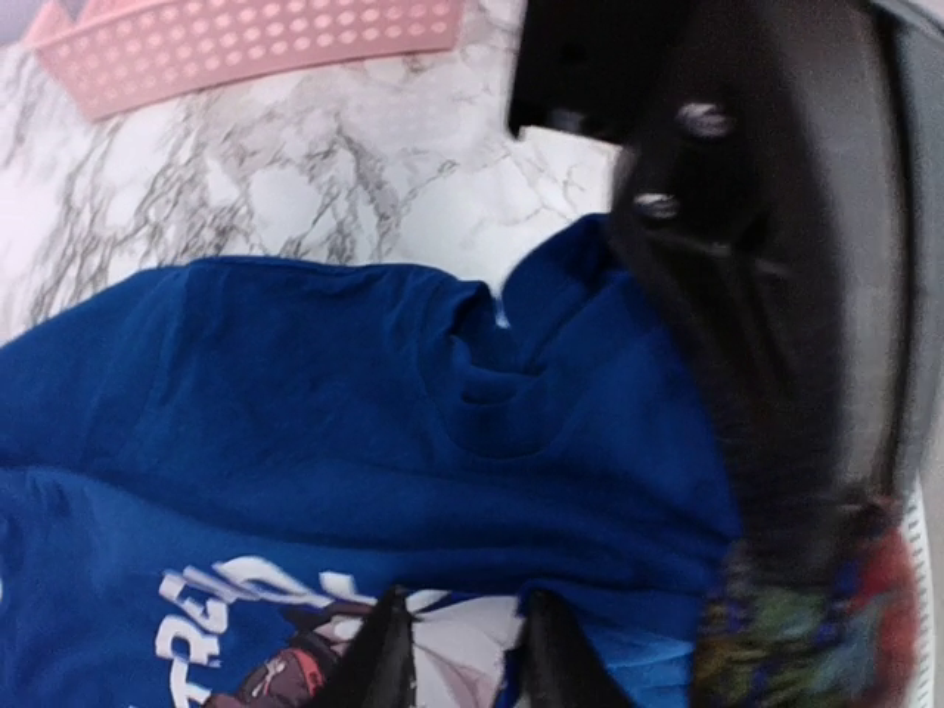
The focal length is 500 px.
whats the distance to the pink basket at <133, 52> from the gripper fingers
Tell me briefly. 13.1 inches from the fingertips.
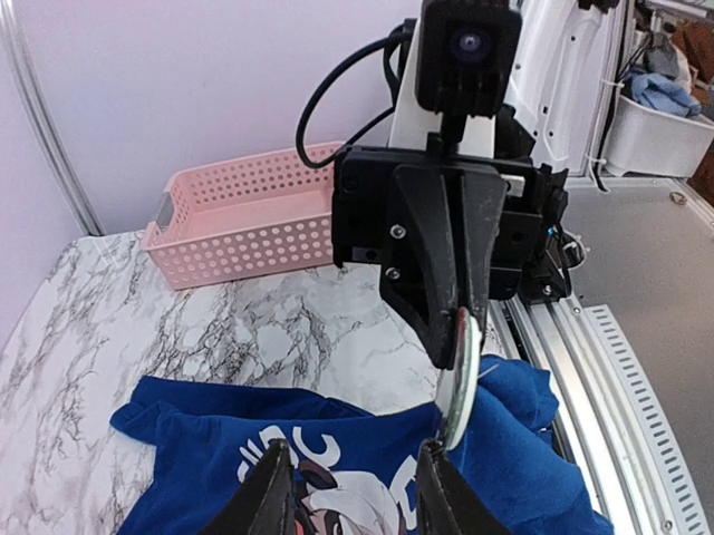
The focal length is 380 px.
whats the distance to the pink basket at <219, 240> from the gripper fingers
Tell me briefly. 15.1 inches from the fingertips.
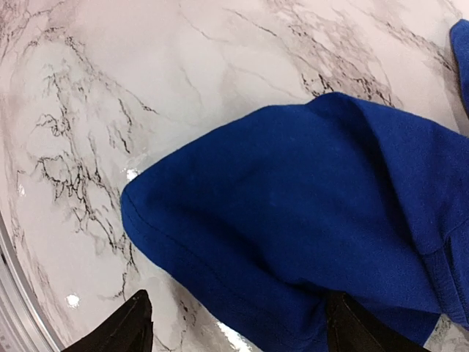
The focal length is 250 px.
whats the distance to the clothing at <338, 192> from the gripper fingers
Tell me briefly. 2.3 inches from the fingertips.
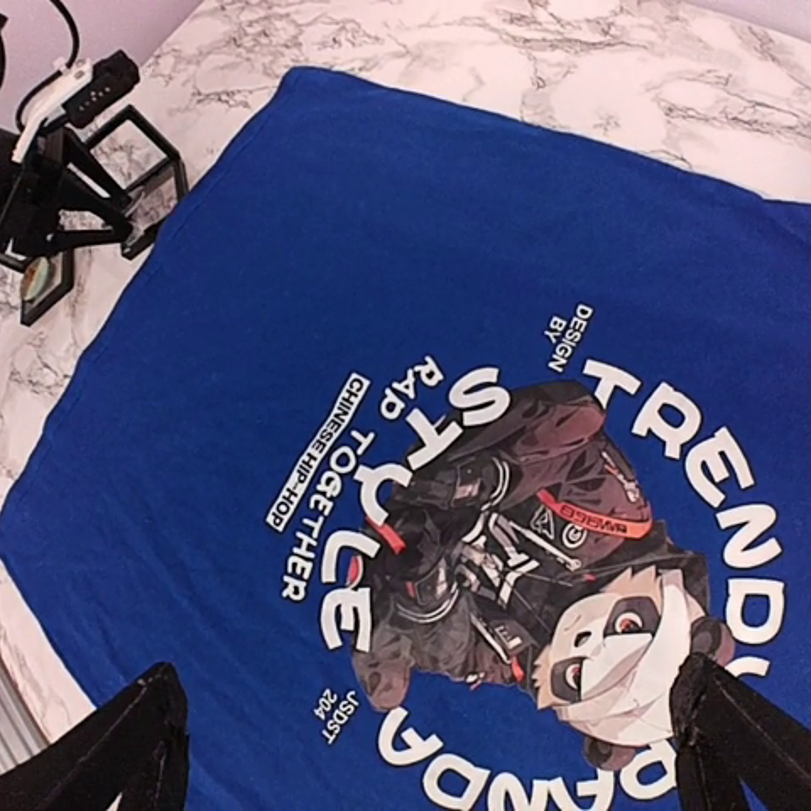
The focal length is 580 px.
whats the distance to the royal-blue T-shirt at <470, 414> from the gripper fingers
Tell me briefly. 7.5 inches from the fingertips.
